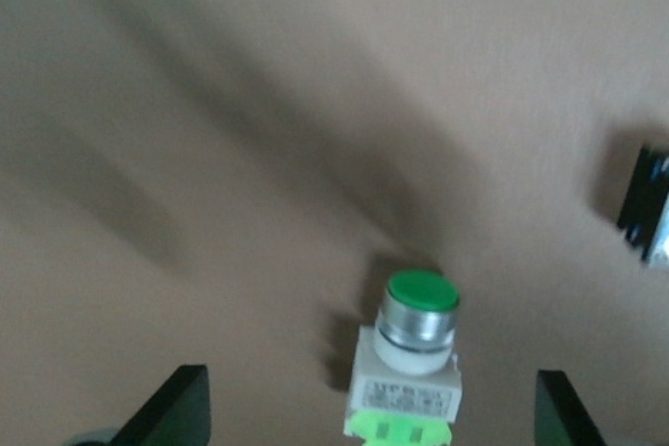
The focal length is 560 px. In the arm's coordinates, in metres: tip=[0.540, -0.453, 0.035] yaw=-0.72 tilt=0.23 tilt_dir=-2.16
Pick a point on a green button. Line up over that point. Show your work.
Green button: at (407, 382)
Spot straight below the gripper: (375, 356)
Error right in the picture ~ 0.011 m
Error up in the picture ~ -0.008 m
Picture right, in the arm's axes = (cos(yaw), sin(yaw)) = (cos(-0.72), sin(-0.72)) = (0.752, -0.659)
Picture up, in the arm's axes = (-sin(yaw), cos(yaw)) = (0.659, 0.752)
Move = error right * picture right + error up * picture up = 0.011 * (0.752, -0.659) + (-0.008) * (0.659, 0.752) = (0.003, -0.013) m
Target = tip + move = (0.540, -0.453) + (0.003, -0.013) = (0.543, -0.466) m
Length of the move = sqrt(0.003**2 + (-0.013)**2) = 0.013 m
Already lined up (within 0.02 m)? 0.013 < 0.02, so yes
